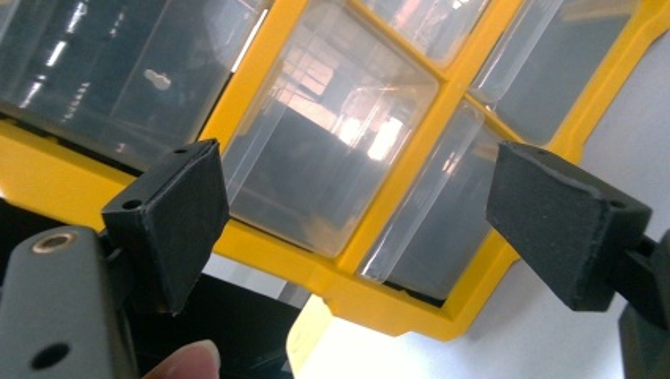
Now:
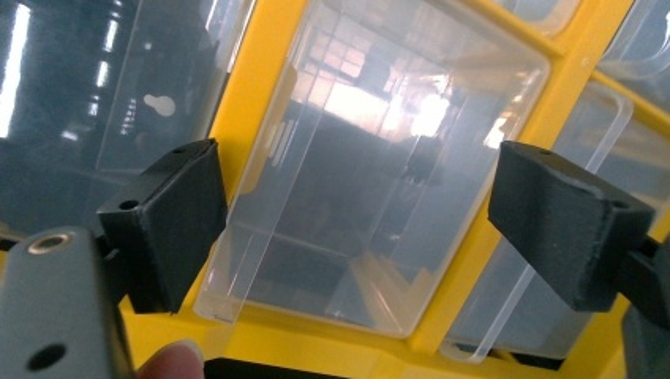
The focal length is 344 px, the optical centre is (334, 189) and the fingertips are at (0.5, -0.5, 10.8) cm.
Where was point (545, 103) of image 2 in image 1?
[433, 112]
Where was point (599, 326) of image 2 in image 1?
[466, 277]
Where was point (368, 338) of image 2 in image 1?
[308, 254]
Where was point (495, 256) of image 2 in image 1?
[391, 221]
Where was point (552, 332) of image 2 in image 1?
[434, 278]
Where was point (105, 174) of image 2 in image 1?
[117, 123]
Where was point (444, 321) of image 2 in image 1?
[359, 253]
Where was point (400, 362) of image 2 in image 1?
[329, 272]
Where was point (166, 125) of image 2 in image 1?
[160, 97]
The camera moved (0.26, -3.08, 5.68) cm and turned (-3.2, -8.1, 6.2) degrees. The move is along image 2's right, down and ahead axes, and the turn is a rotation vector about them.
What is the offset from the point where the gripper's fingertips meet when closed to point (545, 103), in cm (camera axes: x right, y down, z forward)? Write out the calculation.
In image 1: (433, 112)
Lens distortion: small
With the camera's turn undone = (433, 112) rotated by (3.2, 8.1, -6.2) degrees = (479, 73)
Parallax in x = 479 − 545 = -66 px
Pixels from centre = 479 − 334 = 145 px
Depth = (focal length × move right − pixels from centre × move ahead) ÷ parallax = (344 × 0.26 − 145 × 5.68) ÷ (-66) = (89.44 − 823.6) ÷ (-66) = -734.16 ÷ (-66) = 11.1 cm
Right of the camera = (x − centre x) × depth ÷ focal length = (545 − 334) × 11.1 ÷ 344 = 6.8 cm
Down from the camera = (y − centre y) × depth ÷ focal length = (103 − 189) × 11.1 ÷ 344 = -2.8 cm
Offset = (right, down, depth) − fingertips = (6.8, -2.8, 11.1) − (0.5, -0.5, 10.8) = (6.3, -2.3, 0.3) cm
Between the fingers? no
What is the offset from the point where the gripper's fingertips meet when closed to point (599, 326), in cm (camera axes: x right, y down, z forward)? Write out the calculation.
In image 1: (466, 277)
Lens distortion: small
With the camera's turn undone = (466, 277) rotated by (3.2, 8.1, -6.2) degrees = (532, 244)
Parallax in y = 244 − 326 = -82 px
Pixels from centre = 244 − 189 = 55 px
Depth = (focal length × move down − pixels from centre × move ahead) ÷ parallax = (344 × (-3.08) − 55 × 5.68) ÷ (-82) = (-1059.52 − 312.4) ÷ (-82) = -1371.92 ÷ (-82) = 16.7 cm
Right of the camera = (x − centre x) × depth ÷ focal length = (599 − 334) × 16.7 ÷ 344 = 12.9 cm
Down from the camera = (y − centre y) × depth ÷ focal length = (326 − 189) × 16.7 ÷ 344 = 6.7 cm
Offset = (right, down, depth) − fingertips = (12.9, 6.7, 16.7) − (0.5, -0.5, 10.8) = (12.4, 7.2, 5.9) cm
Between the fingers? no
